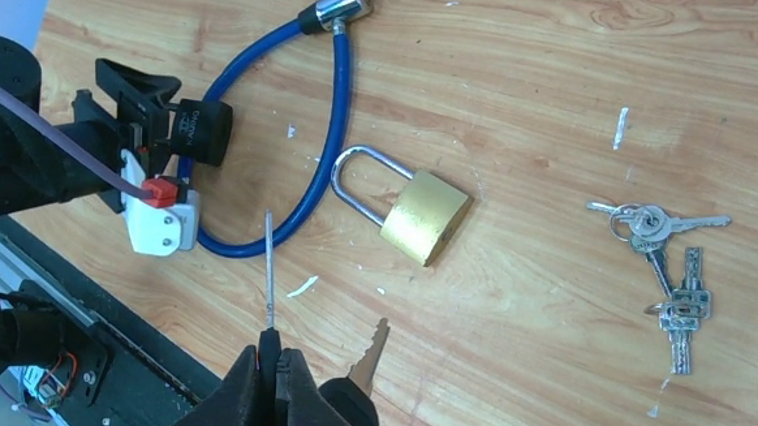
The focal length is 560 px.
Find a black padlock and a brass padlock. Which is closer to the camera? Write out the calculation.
Black padlock: pixel (201, 120), depth ≈ 50.9 cm
Brass padlock: pixel (420, 224), depth ≈ 39.3 cm
Depths: 39.3 < 50.9
Answer: brass padlock
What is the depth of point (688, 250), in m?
0.314
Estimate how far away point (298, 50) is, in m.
0.490
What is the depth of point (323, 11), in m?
0.447
